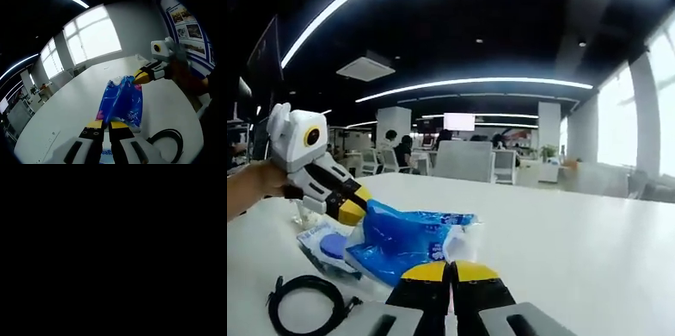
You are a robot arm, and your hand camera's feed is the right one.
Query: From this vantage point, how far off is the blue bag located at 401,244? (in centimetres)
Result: Somewhere near 15.2 centimetres.
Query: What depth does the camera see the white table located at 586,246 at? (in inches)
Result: I'd say 12.3 inches.
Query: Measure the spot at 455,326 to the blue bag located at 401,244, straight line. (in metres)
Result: About 0.125 metres apart.
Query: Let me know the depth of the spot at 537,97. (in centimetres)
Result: 485.5 centimetres, roughly.
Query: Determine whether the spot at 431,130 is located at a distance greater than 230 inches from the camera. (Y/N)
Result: N
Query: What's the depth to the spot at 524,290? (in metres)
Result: The camera is 0.211 metres from the spot at 524,290.
